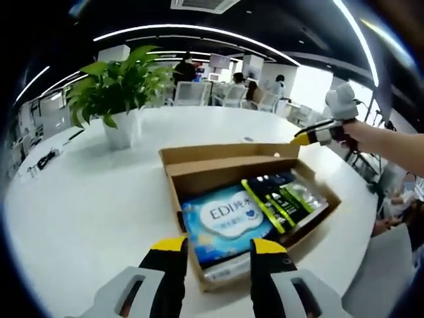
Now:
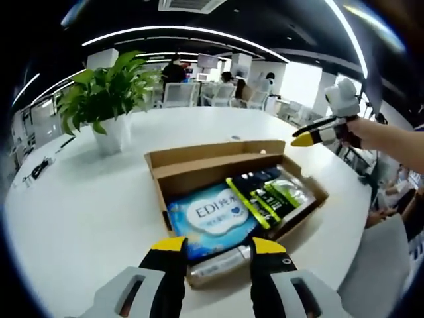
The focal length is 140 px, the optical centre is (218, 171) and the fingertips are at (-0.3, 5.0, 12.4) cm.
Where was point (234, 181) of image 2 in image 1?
[249, 183]
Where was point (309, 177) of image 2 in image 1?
[322, 183]
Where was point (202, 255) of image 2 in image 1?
[215, 258]
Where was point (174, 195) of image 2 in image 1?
[187, 194]
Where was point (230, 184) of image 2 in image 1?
[245, 186]
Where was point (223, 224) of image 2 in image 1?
[238, 227]
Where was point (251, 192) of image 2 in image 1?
[267, 196]
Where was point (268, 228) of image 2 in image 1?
[283, 232]
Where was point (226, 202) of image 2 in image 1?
[241, 204]
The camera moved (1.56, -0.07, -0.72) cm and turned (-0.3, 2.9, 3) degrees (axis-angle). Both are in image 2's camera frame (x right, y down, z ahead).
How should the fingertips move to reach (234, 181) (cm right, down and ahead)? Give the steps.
Same point in image 1: (249, 183)
Lens distortion: small
Without the rotation = (249, 183) rotated by (0.3, -2.9, -3) degrees = (242, 181)
Parallax in x = 242 - 234 = 8 px, too small to triangulate
Depth ≈ 25.9 cm
Right of the camera = (x - centre x) × depth / focal length = (234 - 218) × 25.9 / 140 = 3.0 cm
Down from the camera = (y - centre y) × depth / focal length = (181 - 171) × 25.9 / 140 = 1.9 cm
Offset = (right, down, depth) - fingertips = (3.0, 1.9, 25.9) - (-0.3, 5.0, 12.4) = (3.3, -3.1, 13.5) cm
If I closed now, would that point be between the fingertips? no
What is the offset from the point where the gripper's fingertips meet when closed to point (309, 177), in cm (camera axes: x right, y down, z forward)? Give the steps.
Same point in image 1: (322, 183)
Lens distortion: too large to triangulate
Depth ≈ 26.1 cm
Right of the camera ≈ 20.0 cm
Down from the camera ≈ 1.4 cm
Offset = (right, down, depth) - fingertips = (20.0, 1.4, 26.1) - (-0.3, 5.0, 12.4) = (20.3, -3.6, 13.7) cm
If I closed now, would that point be between the fingertips? no
